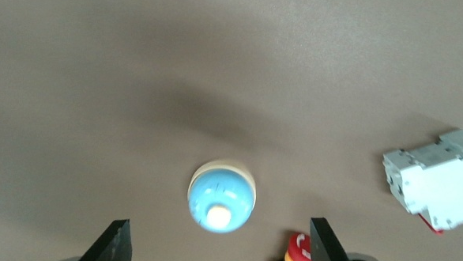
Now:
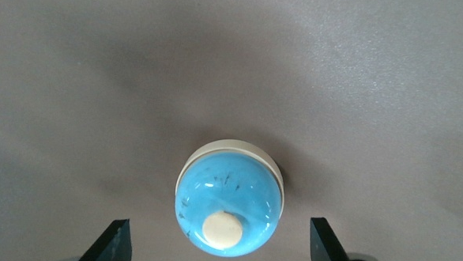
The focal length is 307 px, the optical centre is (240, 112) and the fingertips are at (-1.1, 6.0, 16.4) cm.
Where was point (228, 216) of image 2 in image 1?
[222, 209]
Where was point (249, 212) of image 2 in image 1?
[233, 205]
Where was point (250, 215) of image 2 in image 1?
[234, 206]
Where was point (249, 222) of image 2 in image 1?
[234, 211]
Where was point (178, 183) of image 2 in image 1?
[189, 191]
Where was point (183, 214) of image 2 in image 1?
[194, 211]
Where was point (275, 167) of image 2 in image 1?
[249, 174]
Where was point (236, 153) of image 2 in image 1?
[223, 169]
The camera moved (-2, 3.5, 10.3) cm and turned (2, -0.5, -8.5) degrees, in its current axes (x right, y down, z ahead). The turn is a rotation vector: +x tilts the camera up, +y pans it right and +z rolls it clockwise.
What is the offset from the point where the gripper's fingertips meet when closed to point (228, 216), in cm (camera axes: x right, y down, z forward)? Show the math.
Same point in image 1: (222, 209)
Lens distortion: small, but the shift is too small to rely on once the turn is undone
Depth by eye ~ 14.6 cm
Right of the camera = (x - centre x) * depth / focal length = (228 - 240) * 14.6 / 307 = -0.6 cm
Down from the camera = (y - centre y) * depth / focal length = (216 - 112) * 14.6 / 307 = 4.9 cm
From the fingertips = (right, down, depth) - fingertips = (-0.6, 4.9, 14.6) - (-1.1, 6.0, 16.4) = (0.5, -1.1, -1.8) cm
If I closed now, would that point be between the fingertips? maybe
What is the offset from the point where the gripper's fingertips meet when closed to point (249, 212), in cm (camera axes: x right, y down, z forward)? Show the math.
Same point in image 1: (233, 205)
Lens distortion: small
Without the rotation = (233, 205) rotated by (-2, 0.5, 8.5) degrees = (221, 215)
Disparity in x = 221 - 249 = -28 px
Pixels from centre = 221 - 240 = -19 px
Depth = (focal length * move right - pixels from centre * move ahead) / disparity = (307 * (-2) - (-19) * 10.3) / (-28) = (-614 - (-195.7)) / (-28) = -418.3 / (-28) = 14.9 cm
Right of the camera = (x - centre x) * depth / focal length = (249 - 240) * 14.9 / 307 = 0.4 cm
Down from the camera = (y - centre y) * depth / focal length = (212 - 112) * 14.9 / 307 = 4.9 cm
From the fingertips = (right, down, depth) - fingertips = (0.4, 4.9, 14.9) - (-1.1, 6.0, 16.4) = (1.5, -1.1, -1.5) cm
If I closed now, would that point be between the fingertips? maybe
